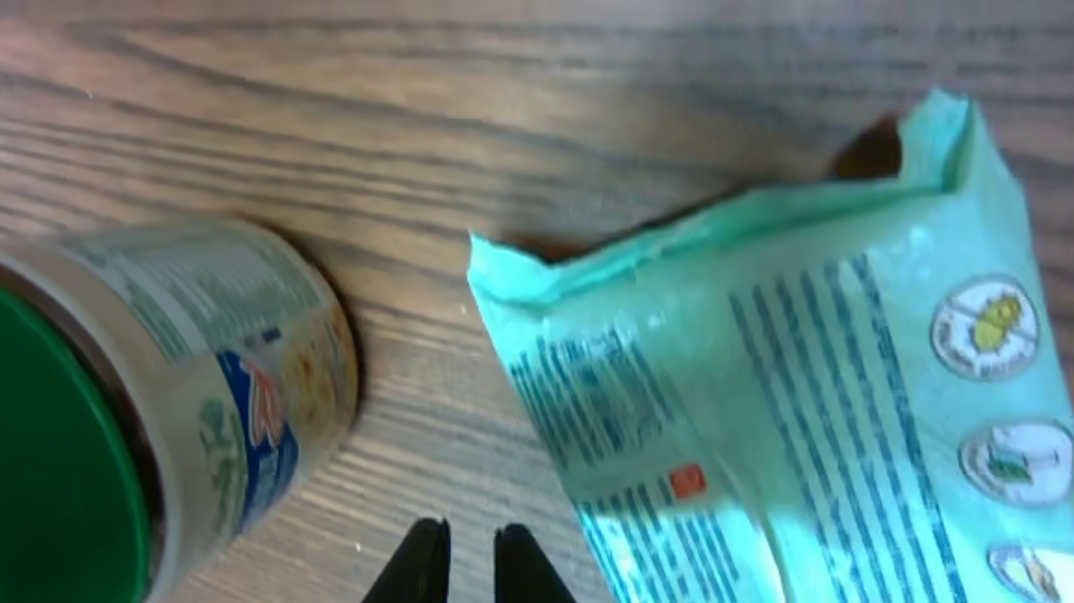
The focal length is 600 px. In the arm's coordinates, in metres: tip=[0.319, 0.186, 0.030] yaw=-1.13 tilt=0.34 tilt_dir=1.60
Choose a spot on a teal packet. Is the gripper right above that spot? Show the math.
Teal packet: pixel (781, 364)
Spot straight below the gripper: (533, 442)
Error right in the picture ≈ 0.042 m
Error up in the picture ≈ 0.031 m
Picture right, in the arm's axes = (cos(yaw), sin(yaw)) = (cos(-1.13), sin(-1.13)) = (0.427, -0.904)
Picture up, in the arm's axes = (-sin(yaw), cos(yaw)) = (0.904, 0.427)
Move = error right · picture right + error up · picture up = 0.042 · (0.427, -0.904) + 0.031 · (0.904, 0.427) = (0.046, -0.025) m
New position = tip + move = (0.319, 0.186) + (0.046, -0.025) = (0.365, 0.161) m
Distance to move = √(0.046² + (-0.025)²) = 0.052 m
Lined up (within 0.02 m)? 0.052 ≥ 0.02, so no
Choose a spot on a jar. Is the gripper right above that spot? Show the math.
Jar: pixel (130, 355)
Spot straight below the gripper: (533, 442)
Error right in the picture ≈ -0.046 m
Error up in the picture ≈ 0.033 m
Picture right, in the arm's axes = (cos(yaw), sin(yaw)) = (cos(-1.13), sin(-1.13)) = (0.427, -0.904)
Picture up, in the arm's axes = (-sin(yaw), cos(yaw)) = (0.904, 0.427)
Move = error right · picture right + error up · picture up = -0.046 · (0.427, -0.904) + 0.033 · (0.904, 0.427) = (0.010, 0.056) m
New position = tip + move = (0.319, 0.186) + (0.010, 0.056) = (0.329, 0.242) m
Distance to move = √(0.010² + 0.056²) = 0.057 m
Lined up (within 0.02 m)? 0.057 ≥ 0.02, so no
